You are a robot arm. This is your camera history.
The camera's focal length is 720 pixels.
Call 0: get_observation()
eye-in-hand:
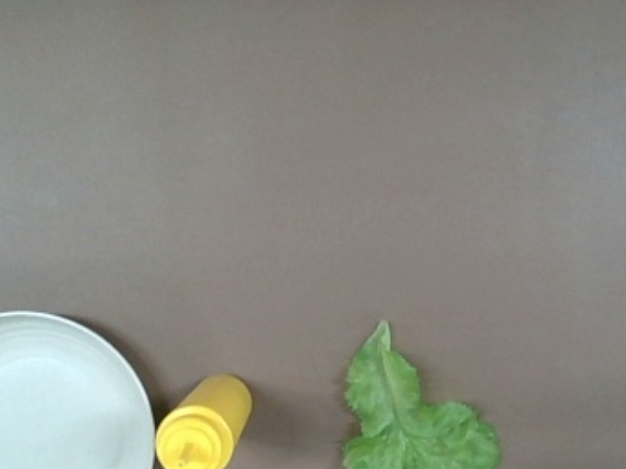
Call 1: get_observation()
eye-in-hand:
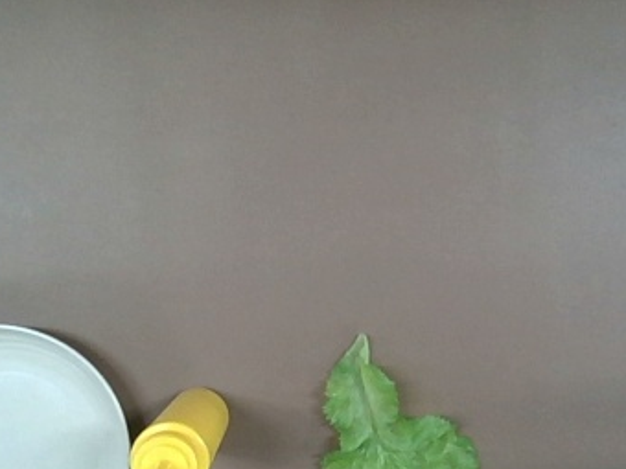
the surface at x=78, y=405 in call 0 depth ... 56.7 centimetres
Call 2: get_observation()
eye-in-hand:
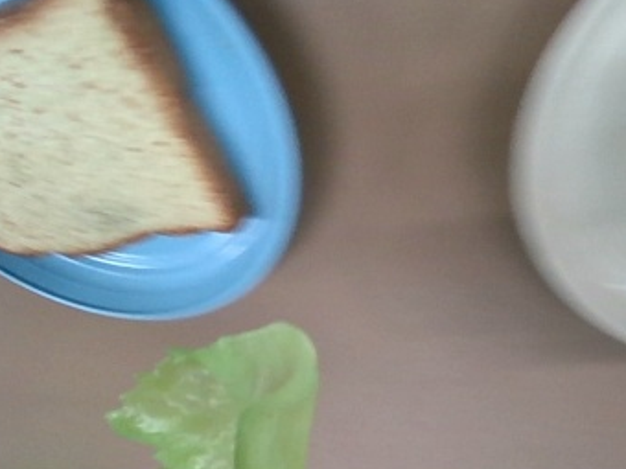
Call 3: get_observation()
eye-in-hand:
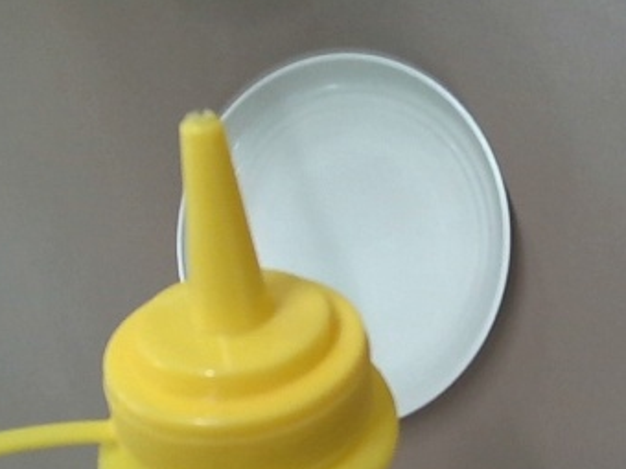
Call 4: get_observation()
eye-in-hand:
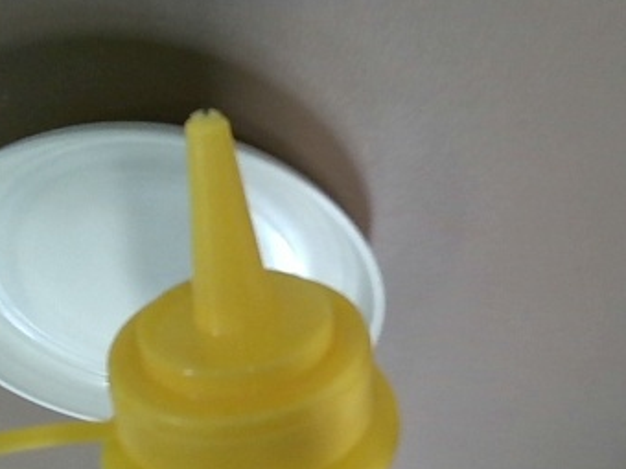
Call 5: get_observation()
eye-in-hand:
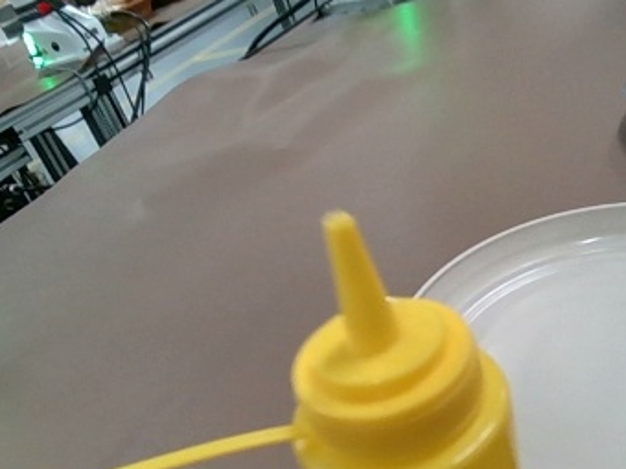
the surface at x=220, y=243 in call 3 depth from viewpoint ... 8.7 centimetres
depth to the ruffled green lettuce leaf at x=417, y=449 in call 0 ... 55.0 centimetres
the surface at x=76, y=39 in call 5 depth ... 176.2 centimetres
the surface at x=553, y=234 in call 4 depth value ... 32.6 centimetres
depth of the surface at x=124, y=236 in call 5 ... 67.5 centimetres
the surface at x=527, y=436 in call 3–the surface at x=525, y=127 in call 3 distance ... 15.7 centimetres
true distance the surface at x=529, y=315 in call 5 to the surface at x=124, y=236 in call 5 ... 42.5 centimetres
